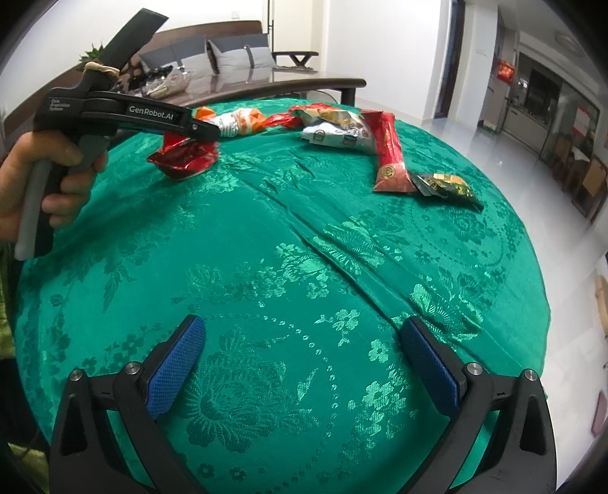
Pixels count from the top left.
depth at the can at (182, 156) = 20 centimetres
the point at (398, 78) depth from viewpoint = 181 centimetres
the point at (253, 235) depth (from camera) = 16 centimetres
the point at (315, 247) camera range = 15 centimetres
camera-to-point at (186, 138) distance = 19 centimetres
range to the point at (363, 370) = 10 centimetres
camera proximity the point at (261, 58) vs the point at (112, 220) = the point at (112, 220)
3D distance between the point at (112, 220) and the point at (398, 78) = 271 centimetres
